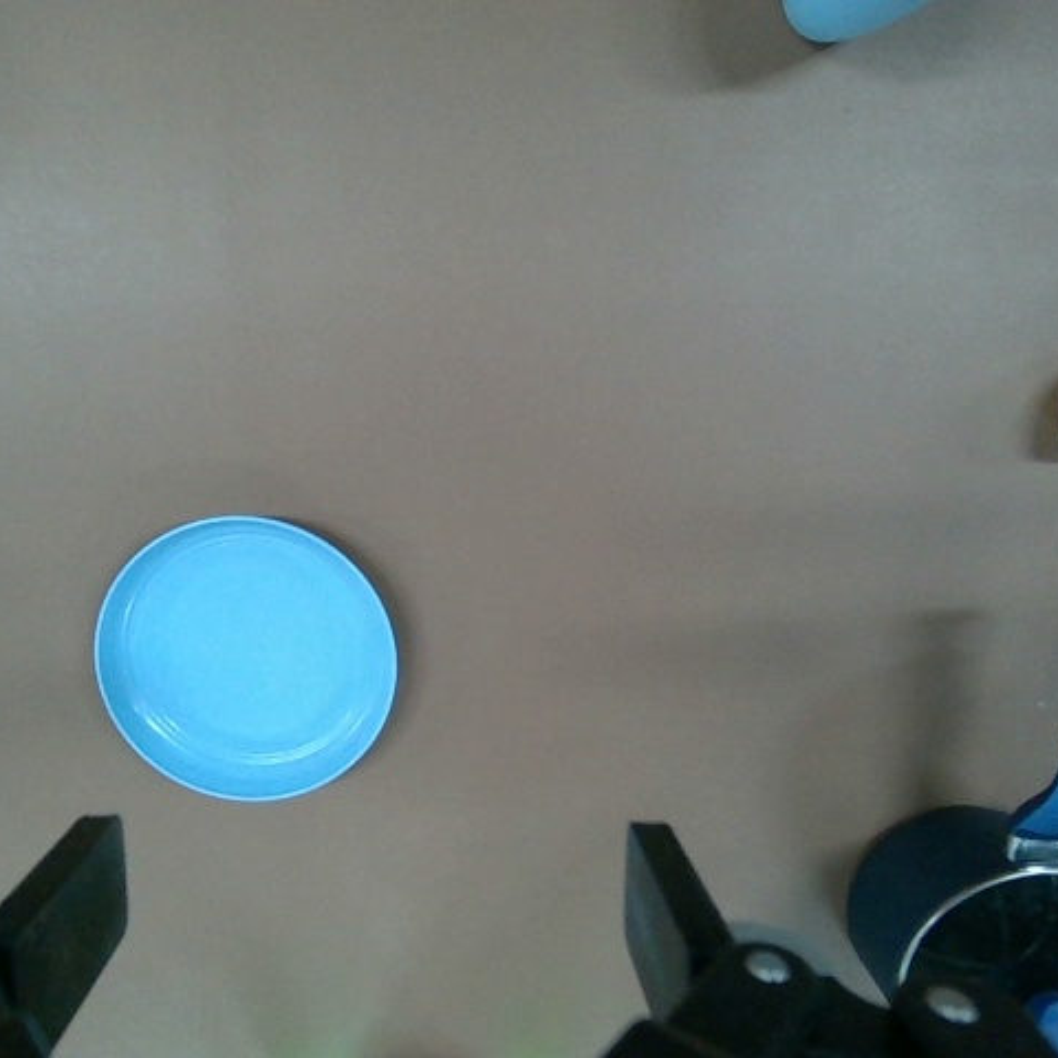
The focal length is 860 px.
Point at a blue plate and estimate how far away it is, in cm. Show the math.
Pixel: (245, 640)
Edge pixels: (95, 659), (395, 659)
Size in pixels = 395 − 95 = 300 px
Physical size ≈ 20.1 cm
Depth = focal length × physical size ÷ size in pixels = 860 × 20.1 ÷ 300 = 57.6 cm
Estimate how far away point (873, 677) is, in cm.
58.1
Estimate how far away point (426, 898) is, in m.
0.622
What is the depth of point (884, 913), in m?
0.570
